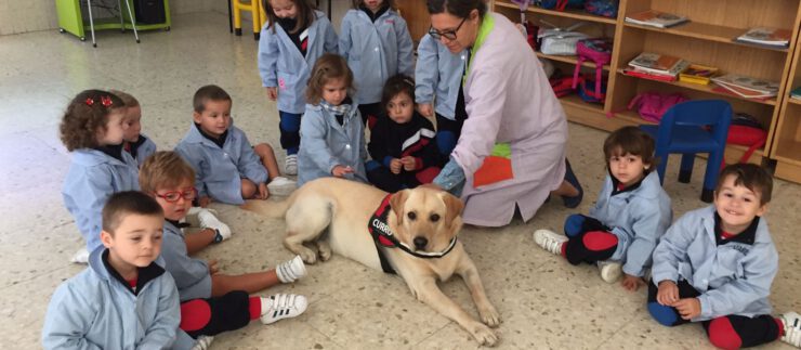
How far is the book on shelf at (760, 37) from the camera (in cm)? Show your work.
Edges: (737, 36), (790, 41)
Physical span ≈ 27.7 cm
Apparent span = √((790 - 737)² + (41 - 36)²) = 53 px
Focal length ≈ 710 px
Depth = focal length × physical span / apparent span = 710 × 27.7 / 53 = 371.1 cm
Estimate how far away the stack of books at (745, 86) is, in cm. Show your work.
Edges: (711, 79), (777, 93)
Physical span ≈ 36.4 cm
Apparent span = √((777 - 711)² + (93 - 79)²) = 67 px
Depth = focal length × physical span / apparent span = 710 × 36.4 / 67 = 385.7 cm
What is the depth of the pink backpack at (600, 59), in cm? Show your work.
Edges: (601, 37), (595, 98)
Physical span ≈ 38.2 cm
Apparent span = √((601 - 595)² + (98 - 37)²) = 61 px
Depth = focal length × physical span / apparent span = 710 × 38.2 / 61 = 444.6 cm
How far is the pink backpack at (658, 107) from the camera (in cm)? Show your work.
Edges: (627, 108), (688, 98)
Physical span ≈ 37.1 cm
Apparent span = √((688 - 627)² + (108 - 98)²) = 62 px
Depth = focal length × physical span / apparent span = 710 × 37.1 / 62 = 424.9 cm
